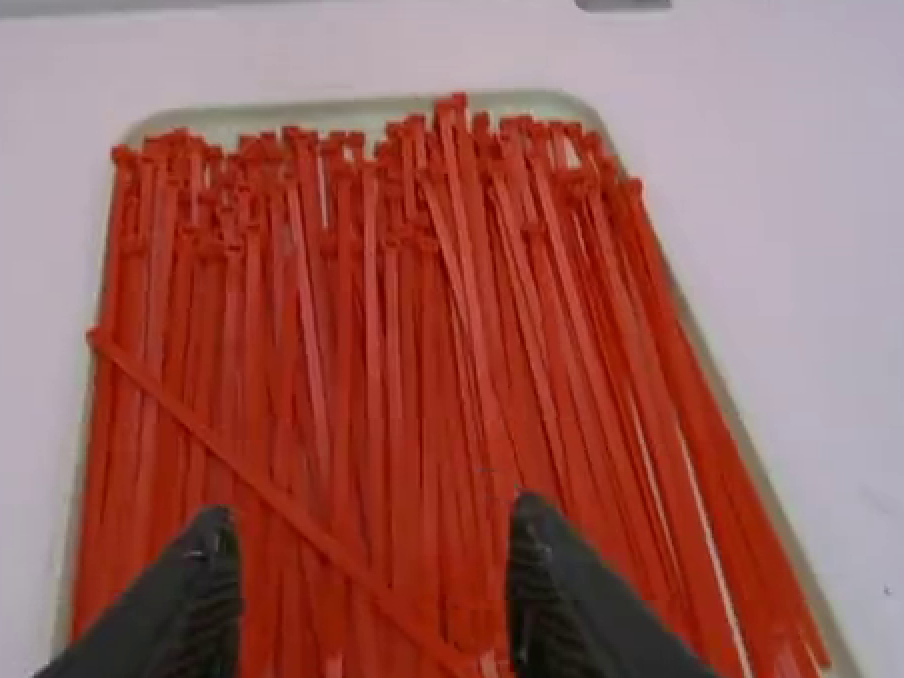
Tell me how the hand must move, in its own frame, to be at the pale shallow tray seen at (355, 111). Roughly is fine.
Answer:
Left 0.01 meters, then down 0.05 meters, then forward 0.36 meters.
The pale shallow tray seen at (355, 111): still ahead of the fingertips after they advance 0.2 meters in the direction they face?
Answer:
Yes.
